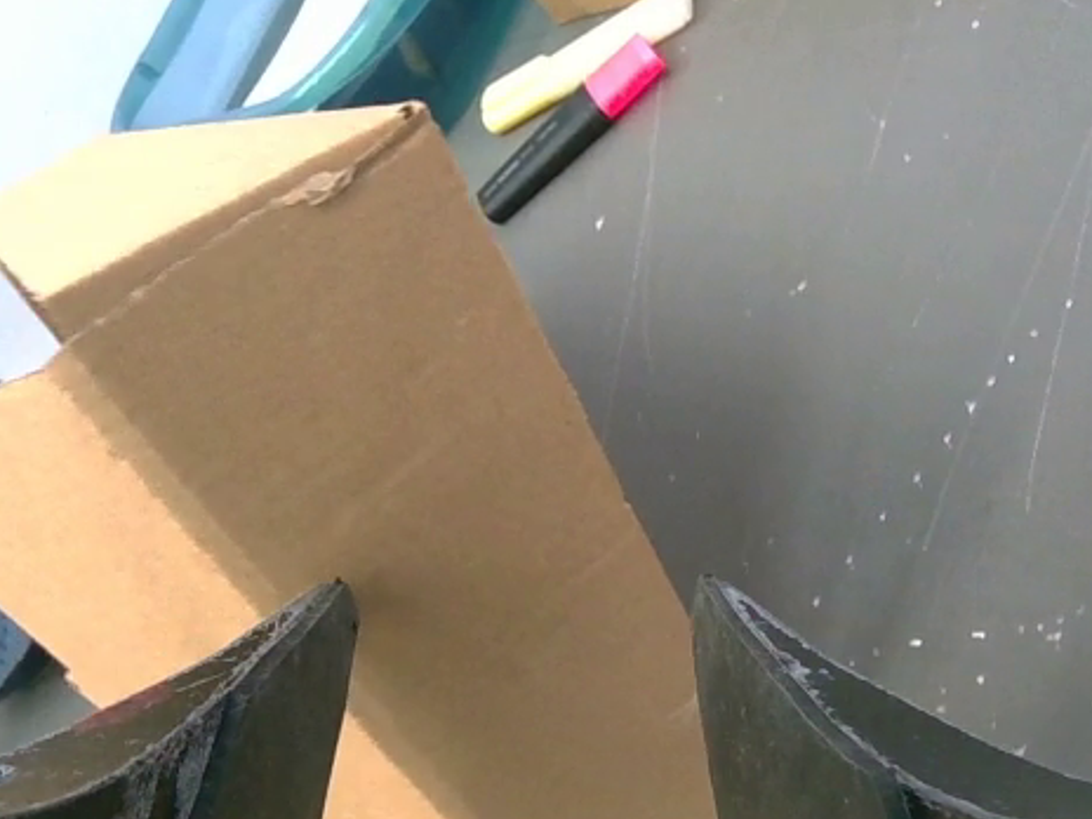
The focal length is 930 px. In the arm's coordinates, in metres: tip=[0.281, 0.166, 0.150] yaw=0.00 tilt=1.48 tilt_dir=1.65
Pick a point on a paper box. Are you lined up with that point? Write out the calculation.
Paper box: pixel (304, 387)
Going straight down, the gripper lands at: (852, 780)
Error right in the image: about -0.015 m
Error up in the image: about 0.028 m
Image right, in the arm's axes = (cos(yaw), sin(yaw)) = (cos(0.00), sin(0.00)) = (1.000, 0.000)
Image up, in the arm's axes = (-sin(yaw), cos(yaw)) = (0.000, 1.000)
Move = error right * image right + error up * image up = -0.015 * (1.000, 0.000) + 0.028 * (0.000, 1.000) = (-0.015, 0.028) m
New position = tip + move = (0.281, 0.166) + (-0.015, 0.028) = (0.266, 0.194) m
Length of the move = sqrt((-0.015)^2 + 0.028^2) = 0.032 m
Lined up (within 0.02 m)? 0.032 >= 0.02, so no
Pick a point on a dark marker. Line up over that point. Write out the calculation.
Dark marker: pixel (582, 116)
Going straight down, the gripper lands at: (852, 780)
Error right in the image: about -0.058 m
Error up in the image: about 0.294 m
Image right, in the arm's axes = (cos(yaw), sin(yaw)) = (cos(0.00), sin(0.00)) = (1.000, 0.000)
Image up, in the arm's axes = (-sin(yaw), cos(yaw)) = (0.000, 1.000)
Move = error right * image right + error up * image up = -0.058 * (1.000, 0.000) + 0.294 * (0.000, 1.000) = (-0.058, 0.294) m
New position = tip + move = (0.281, 0.166) + (-0.058, 0.294) = (0.223, 0.460) m
Length of the move = sqrt((-0.058)^2 + 0.294^2) = 0.300 m
Lined up already (within 0.02 m)? 0.300 >= 0.02, so no
